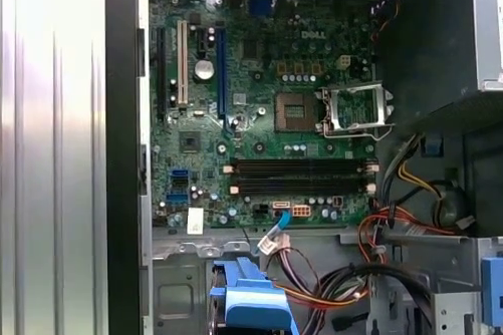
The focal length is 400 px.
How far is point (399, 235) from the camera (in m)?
0.366
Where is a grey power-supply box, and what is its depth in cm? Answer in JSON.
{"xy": [459, 49], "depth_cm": 29.8}
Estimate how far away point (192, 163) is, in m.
0.403
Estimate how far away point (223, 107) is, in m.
0.403
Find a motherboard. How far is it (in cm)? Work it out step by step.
Location: (243, 152)
Opposite edges: (262, 9), (264, 226)
Span in the image = √((264 − 262)² + (226 − 9)²) = 217 px
Actual span ≈ 22.7 cm
Distance from the camera = focal length × actual span ÷ span in the image = 400 × 22.7 ÷ 217 = 41.8 cm
